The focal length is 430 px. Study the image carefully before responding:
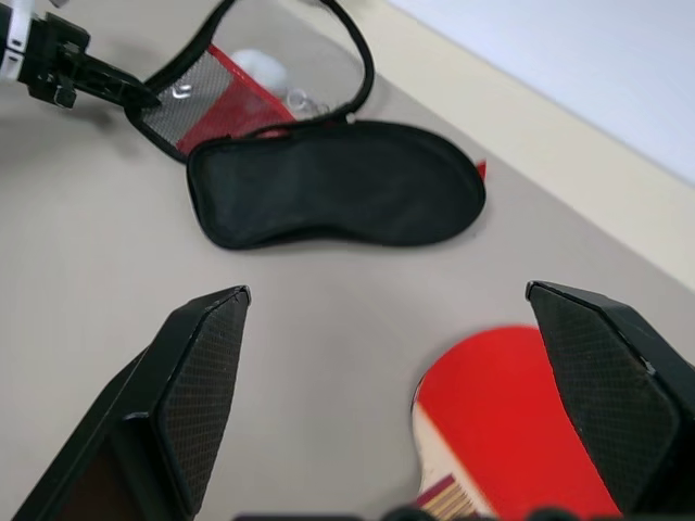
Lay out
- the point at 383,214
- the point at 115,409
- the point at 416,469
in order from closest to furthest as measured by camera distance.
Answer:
the point at 115,409 < the point at 416,469 < the point at 383,214

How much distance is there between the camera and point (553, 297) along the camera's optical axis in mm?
94

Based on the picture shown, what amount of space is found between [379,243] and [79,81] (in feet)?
0.917

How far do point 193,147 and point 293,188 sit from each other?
98 mm

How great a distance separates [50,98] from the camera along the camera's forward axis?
0.341 metres

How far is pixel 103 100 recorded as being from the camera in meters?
0.398

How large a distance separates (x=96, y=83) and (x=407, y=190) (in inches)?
10.95

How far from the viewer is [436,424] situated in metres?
0.245

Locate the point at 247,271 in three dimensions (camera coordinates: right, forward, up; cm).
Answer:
(-7.0, 31.5, -0.9)

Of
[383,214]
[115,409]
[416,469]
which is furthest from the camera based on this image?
[383,214]

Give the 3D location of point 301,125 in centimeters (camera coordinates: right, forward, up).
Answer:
(-3.8, 39.5, 12.4)

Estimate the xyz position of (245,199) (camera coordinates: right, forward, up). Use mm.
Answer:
(-77, 342, 49)

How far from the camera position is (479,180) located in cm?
39.3

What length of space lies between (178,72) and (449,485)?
0.412m

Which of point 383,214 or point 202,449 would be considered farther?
point 383,214

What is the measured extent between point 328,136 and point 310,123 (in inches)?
0.87

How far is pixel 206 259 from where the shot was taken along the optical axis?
317 millimetres

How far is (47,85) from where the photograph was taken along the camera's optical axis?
33.5cm

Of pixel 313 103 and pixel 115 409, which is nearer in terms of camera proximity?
pixel 115 409

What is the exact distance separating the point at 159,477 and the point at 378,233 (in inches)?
11.32

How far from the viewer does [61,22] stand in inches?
12.75

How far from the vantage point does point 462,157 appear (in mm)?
405
